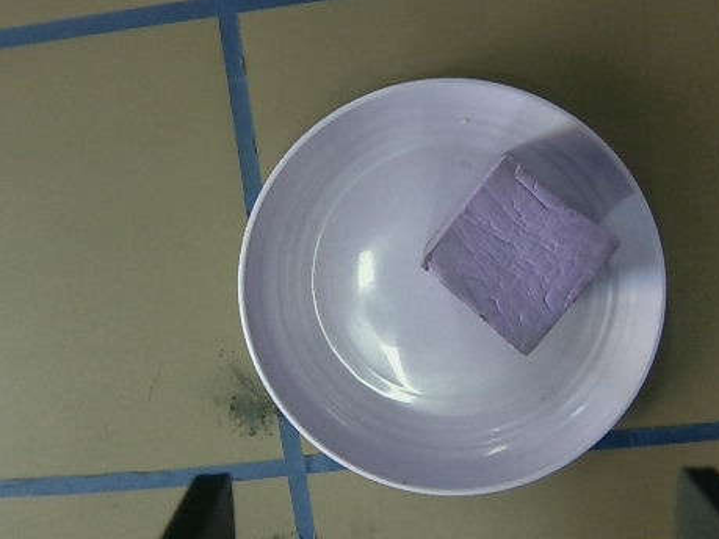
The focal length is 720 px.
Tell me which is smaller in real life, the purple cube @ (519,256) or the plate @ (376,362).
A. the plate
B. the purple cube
B. the purple cube
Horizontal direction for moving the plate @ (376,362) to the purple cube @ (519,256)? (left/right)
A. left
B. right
B. right
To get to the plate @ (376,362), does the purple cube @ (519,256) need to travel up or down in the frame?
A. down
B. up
A. down
